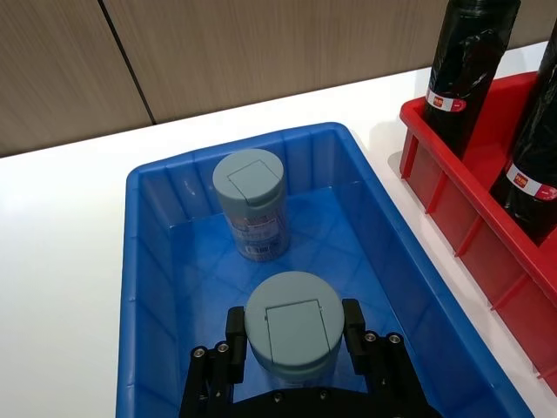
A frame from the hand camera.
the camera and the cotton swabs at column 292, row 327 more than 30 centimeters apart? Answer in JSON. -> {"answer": false}
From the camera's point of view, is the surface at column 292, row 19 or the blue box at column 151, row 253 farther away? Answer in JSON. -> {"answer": "surface at column 292, row 19"}
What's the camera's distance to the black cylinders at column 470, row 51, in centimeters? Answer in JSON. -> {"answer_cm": 21.2}
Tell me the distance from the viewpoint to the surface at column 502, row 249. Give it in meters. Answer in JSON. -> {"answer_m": 0.215}
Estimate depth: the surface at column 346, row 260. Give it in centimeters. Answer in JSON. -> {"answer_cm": 26.8}
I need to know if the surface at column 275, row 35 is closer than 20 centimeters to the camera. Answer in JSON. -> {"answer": false}
